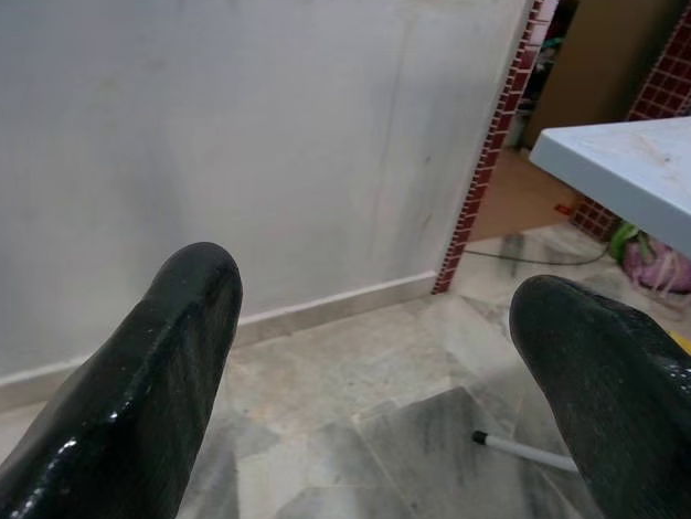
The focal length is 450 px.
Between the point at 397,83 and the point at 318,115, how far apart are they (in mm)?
189

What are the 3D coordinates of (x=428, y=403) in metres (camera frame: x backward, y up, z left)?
(-1.109, -0.358, -0.206)

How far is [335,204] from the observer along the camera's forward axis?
1.057 metres

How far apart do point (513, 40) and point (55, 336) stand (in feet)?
3.857

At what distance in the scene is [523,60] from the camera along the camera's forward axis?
3.372 feet

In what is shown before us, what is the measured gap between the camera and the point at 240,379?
1.088 metres

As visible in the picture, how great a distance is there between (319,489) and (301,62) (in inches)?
33.27

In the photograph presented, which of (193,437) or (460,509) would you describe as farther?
(460,509)

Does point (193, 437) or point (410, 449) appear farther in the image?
point (410, 449)

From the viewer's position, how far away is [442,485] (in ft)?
3.125

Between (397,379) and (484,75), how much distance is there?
77.0 cm

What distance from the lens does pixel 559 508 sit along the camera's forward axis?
94.6 centimetres

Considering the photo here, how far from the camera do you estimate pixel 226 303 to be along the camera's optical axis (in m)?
0.093

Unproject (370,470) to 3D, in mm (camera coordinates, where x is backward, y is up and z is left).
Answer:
(-958, -454, -53)

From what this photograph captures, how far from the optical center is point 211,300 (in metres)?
0.083

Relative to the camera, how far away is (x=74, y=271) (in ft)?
2.804

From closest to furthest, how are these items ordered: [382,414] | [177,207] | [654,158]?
[654,158], [177,207], [382,414]

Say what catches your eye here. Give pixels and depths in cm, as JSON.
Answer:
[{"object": "white pen", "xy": [523, 449], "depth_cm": 97.2}]
